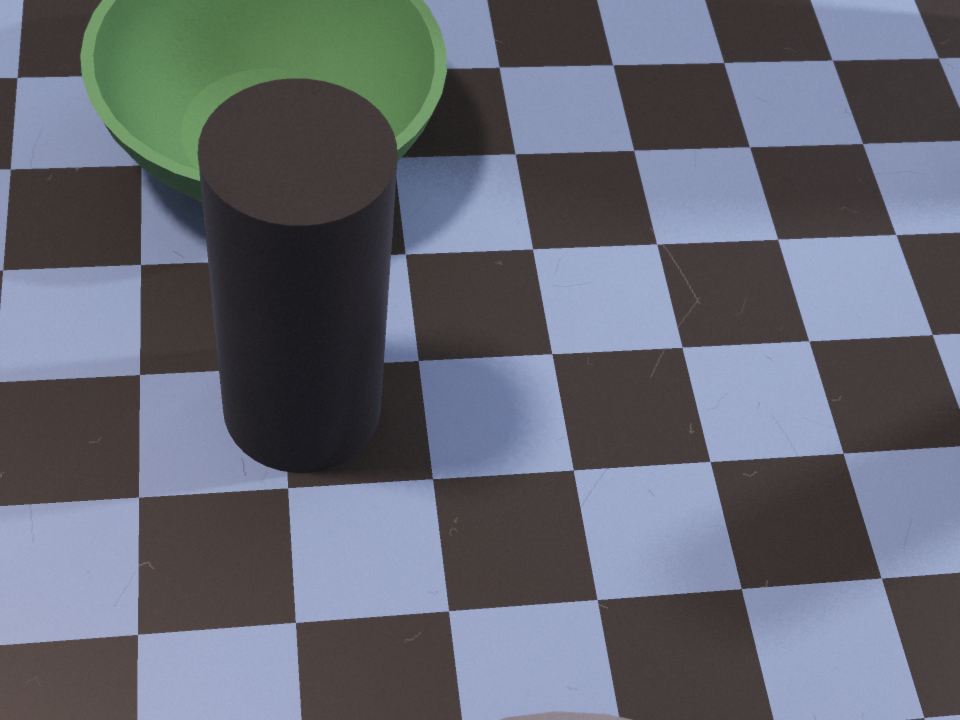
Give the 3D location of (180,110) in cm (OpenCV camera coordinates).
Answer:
(-7.8, -6.5, 37.9)

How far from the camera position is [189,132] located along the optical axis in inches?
14.81

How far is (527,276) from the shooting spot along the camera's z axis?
365 millimetres

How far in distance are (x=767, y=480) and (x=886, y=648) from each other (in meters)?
0.046

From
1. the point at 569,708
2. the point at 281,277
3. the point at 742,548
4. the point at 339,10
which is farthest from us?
the point at 339,10

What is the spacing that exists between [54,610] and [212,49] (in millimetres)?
160

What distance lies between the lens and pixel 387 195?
266 mm

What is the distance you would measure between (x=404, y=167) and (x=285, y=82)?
4.23 inches

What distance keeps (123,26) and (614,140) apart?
132 millimetres

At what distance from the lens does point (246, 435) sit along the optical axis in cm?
32.1

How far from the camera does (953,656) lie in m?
0.316

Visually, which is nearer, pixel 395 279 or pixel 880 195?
pixel 395 279

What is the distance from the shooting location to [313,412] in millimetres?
307

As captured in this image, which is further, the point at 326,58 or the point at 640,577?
the point at 326,58

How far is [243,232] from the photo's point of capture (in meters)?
0.261

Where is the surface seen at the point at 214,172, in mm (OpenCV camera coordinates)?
(-48, -34, 261)

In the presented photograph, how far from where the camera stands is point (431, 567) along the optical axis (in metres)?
0.316
